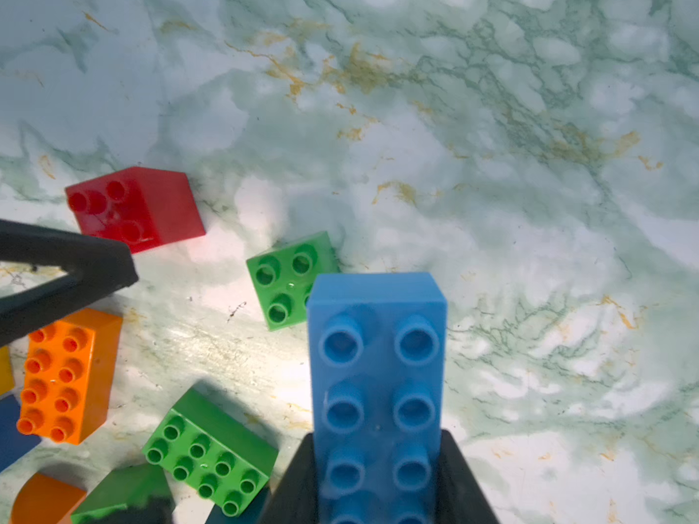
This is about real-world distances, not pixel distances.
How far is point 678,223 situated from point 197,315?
26.8cm

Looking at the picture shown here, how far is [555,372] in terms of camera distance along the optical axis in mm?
186

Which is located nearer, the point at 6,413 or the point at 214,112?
the point at 214,112

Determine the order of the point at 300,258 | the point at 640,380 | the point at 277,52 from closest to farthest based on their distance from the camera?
the point at 300,258 < the point at 277,52 < the point at 640,380

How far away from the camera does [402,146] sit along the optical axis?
6.69 inches

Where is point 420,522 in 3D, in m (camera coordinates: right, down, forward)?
(0.018, 0.062, 0.083)

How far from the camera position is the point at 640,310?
0.18 metres

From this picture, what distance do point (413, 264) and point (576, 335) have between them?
0.332 ft

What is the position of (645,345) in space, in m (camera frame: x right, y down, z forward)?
(0.170, 0.045, 0.182)

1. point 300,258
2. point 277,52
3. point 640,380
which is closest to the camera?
point 300,258

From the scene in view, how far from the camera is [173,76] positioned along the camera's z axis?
0.555ft

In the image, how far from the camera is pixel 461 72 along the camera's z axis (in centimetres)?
16.3

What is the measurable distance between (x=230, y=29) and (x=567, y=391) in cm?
25.8

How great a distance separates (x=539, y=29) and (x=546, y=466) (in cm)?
22.8

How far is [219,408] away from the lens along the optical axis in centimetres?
19.7

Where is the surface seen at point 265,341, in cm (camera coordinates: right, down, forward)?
(-4.7, 4.2, 19.0)

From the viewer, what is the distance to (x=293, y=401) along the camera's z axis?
195 mm

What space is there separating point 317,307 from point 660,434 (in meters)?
0.24

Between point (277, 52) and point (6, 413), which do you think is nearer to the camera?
point (277, 52)

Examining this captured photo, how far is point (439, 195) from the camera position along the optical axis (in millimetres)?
173

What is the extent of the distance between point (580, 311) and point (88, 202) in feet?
0.80

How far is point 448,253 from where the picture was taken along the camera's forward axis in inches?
7.00
